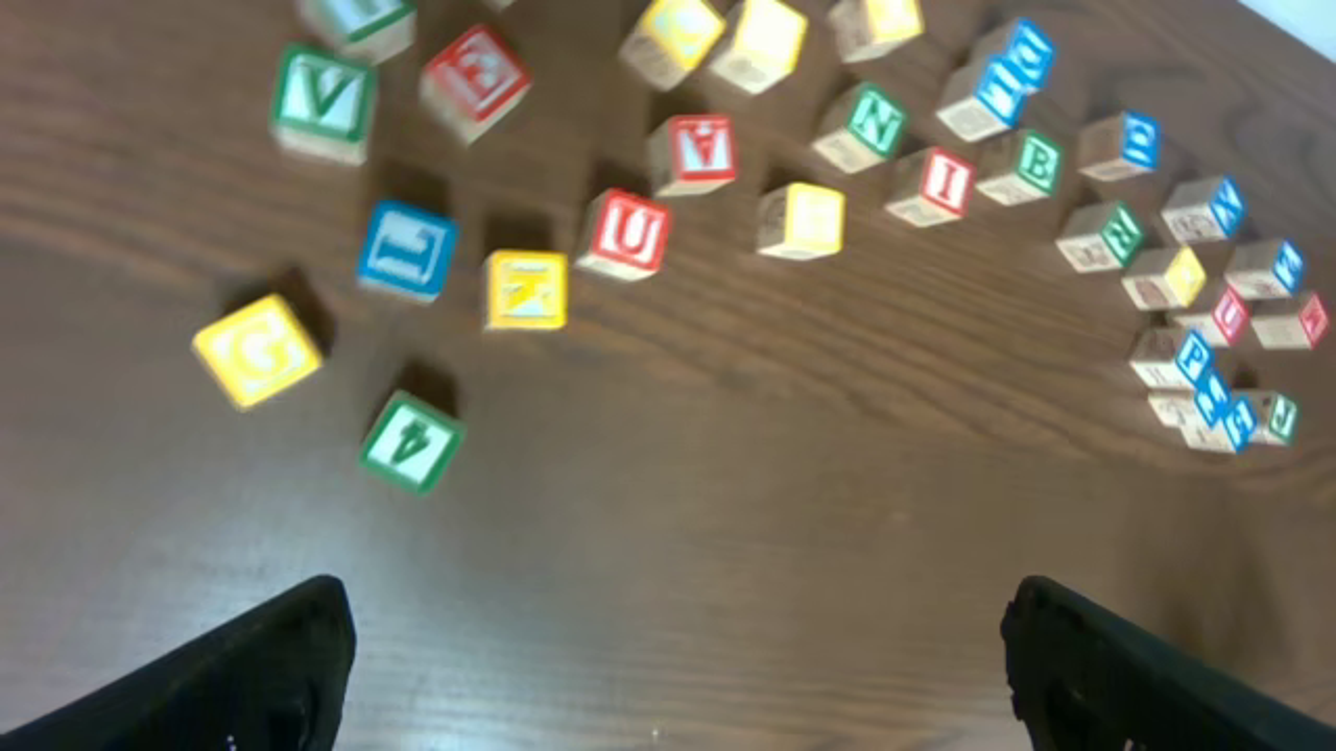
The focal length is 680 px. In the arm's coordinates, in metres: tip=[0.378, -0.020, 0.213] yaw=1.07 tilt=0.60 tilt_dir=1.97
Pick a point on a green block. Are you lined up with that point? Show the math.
Green block: at (414, 439)
Going straight down, the gripper lands at: (472, 452)
Offset right in the image ≈ -0.025 m
Offset up in the image ≈ 0.009 m
Image right, in the arm's axes = (cos(yaw), sin(yaw)) = (cos(1.07), sin(1.07)) = (0.480, 0.877)
Image up, in the arm's axes = (-sin(yaw), cos(yaw)) = (-0.877, 0.480)
Move = offset right × image right + offset up × image up = -0.025 × (0.480, 0.877) + 0.009 × (-0.877, 0.480) = (-0.020, -0.018) m
Goal = tip + move = (0.378, -0.020) + (-0.020, -0.018) = (0.358, -0.038) m
Distance to move = √((-0.020)² + (-0.018)²) = 0.027 m
Lined up (within 0.02 m)? 0.027 ≥ 0.02, so no
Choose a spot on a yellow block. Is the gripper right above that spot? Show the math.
Yellow block: at (527, 272)
Going straight down, the gripper lands at: (472, 452)
Offset right in the image ≈ 0.016 m
Offset up in the image ≈ 0.076 m
Image right, in the arm's axes = (cos(yaw), sin(yaw)) = (cos(1.07), sin(1.07)) = (0.480, 0.877)
Image up, in the arm's axes = (-sin(yaw), cos(yaw)) = (-0.877, 0.480)
Move = offset right × image right + offset up × image up = 0.016 × (0.480, 0.877) + 0.076 × (-0.877, 0.480) = (-0.059, 0.051) m
Goal = tip + move = (0.378, -0.020) + (-0.059, 0.051) = (0.319, 0.031) m
Distance to move = √((-0.059)² + 0.051²) = 0.078 m
Lined up (within 0.02 m)? 0.078 ≥ 0.02, so no
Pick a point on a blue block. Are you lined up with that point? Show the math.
Blue block: at (410, 236)
Going straight down, the gripper lands at: (472, 452)
Offset right in the image ≈ -0.029 m
Offset up in the image ≈ 0.086 m
Image right, in the arm's axes = (cos(yaw), sin(yaw)) = (cos(1.07), sin(1.07)) = (0.480, 0.877)
Image up, in the arm's axes = (-sin(yaw), cos(yaw)) = (-0.877, 0.480)
Move = offset right × image right + offset up × image up = -0.029 × (0.480, 0.877) + 0.086 × (-0.877, 0.480) = (-0.089, 0.016) m
Goal = tip + move = (0.378, -0.020) + (-0.089, 0.016) = (0.289, -0.004) m
Distance to move = √((-0.089)² + 0.016²) = 0.090 m
Lined up (within 0.02 m)? 0.090 ≥ 0.02, so no
